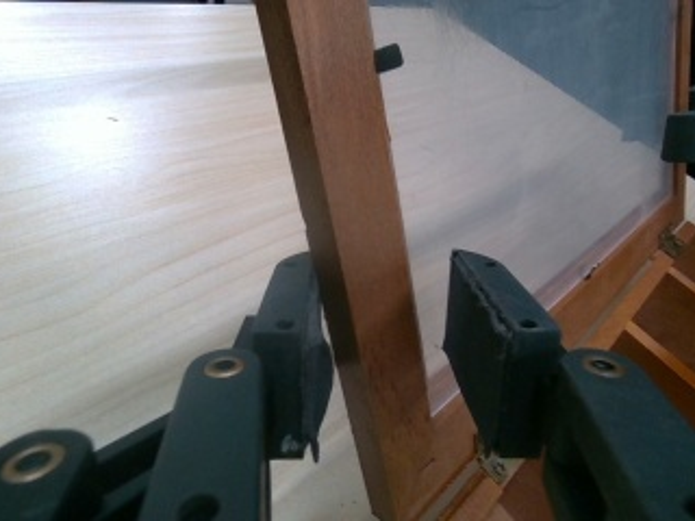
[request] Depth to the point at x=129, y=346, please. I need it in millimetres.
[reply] 167 millimetres.
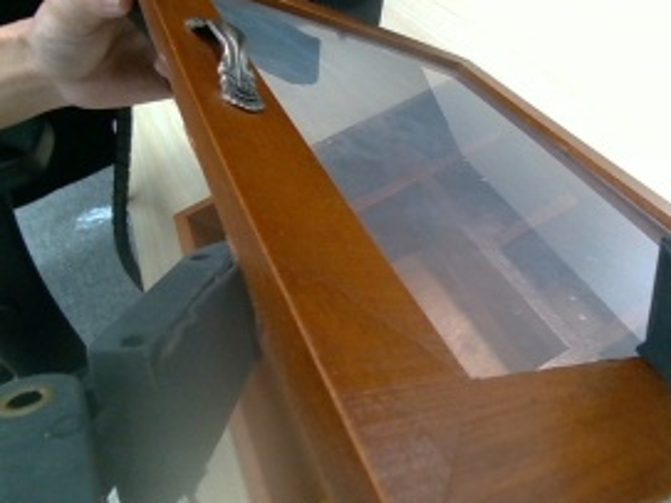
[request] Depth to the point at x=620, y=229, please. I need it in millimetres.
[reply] 214 millimetres.
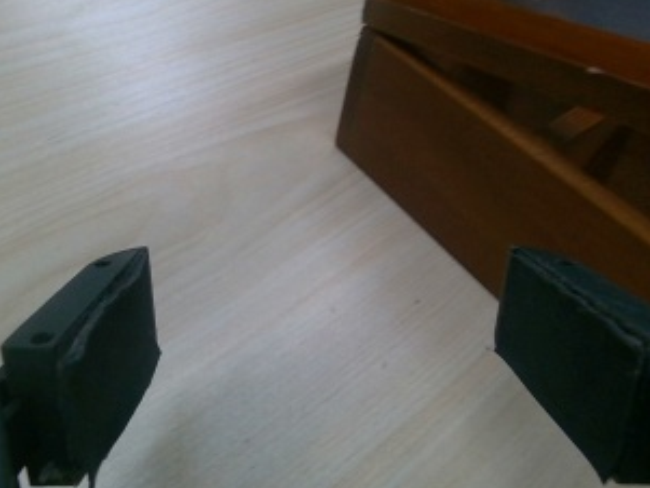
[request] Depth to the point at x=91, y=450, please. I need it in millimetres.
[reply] 66 millimetres.
